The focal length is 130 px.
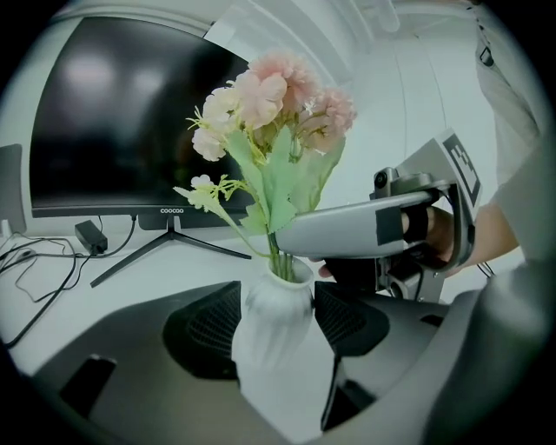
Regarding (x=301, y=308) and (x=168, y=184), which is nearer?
(x=301, y=308)

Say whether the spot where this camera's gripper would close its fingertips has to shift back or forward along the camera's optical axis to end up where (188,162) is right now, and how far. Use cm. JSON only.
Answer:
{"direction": "forward", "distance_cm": 9.5}

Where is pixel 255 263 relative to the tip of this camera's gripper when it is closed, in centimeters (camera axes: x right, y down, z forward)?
(-6.2, 4.8, 19.2)

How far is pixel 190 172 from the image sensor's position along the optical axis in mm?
216

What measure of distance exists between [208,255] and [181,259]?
0.06m

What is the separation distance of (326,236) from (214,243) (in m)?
0.34

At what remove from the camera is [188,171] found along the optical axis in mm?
213

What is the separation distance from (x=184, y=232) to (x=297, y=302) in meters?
0.39

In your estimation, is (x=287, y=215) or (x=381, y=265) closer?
(x=287, y=215)

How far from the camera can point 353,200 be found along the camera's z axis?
900mm

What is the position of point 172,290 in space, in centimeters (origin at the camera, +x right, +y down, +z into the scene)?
(-16.8, 11.0, 16.1)

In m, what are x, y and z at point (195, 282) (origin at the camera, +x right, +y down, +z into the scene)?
(-0.146, 0.107, 0.195)

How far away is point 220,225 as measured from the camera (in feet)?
1.45

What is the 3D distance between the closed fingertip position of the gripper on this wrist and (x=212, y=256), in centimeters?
23.6

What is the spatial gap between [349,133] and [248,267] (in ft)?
3.77

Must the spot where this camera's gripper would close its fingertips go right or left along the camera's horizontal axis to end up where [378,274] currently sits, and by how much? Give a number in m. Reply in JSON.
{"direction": "right", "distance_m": 0.095}

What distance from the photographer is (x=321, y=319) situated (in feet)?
0.26

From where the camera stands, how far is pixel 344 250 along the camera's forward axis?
6.6cm

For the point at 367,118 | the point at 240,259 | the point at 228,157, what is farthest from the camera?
the point at 367,118

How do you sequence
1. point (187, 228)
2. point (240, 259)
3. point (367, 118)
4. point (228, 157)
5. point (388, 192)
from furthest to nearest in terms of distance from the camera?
point (367, 118), point (187, 228), point (240, 259), point (228, 157), point (388, 192)

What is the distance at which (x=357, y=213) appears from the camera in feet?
0.20

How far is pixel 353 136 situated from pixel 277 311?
1186 millimetres

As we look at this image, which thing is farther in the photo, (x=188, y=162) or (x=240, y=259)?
(x=240, y=259)

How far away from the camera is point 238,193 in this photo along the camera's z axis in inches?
12.23

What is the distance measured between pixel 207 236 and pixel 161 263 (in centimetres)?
16.6

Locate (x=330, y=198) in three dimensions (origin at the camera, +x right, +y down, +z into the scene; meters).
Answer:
(0.417, -0.185, 1.001)

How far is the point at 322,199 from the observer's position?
3.379ft
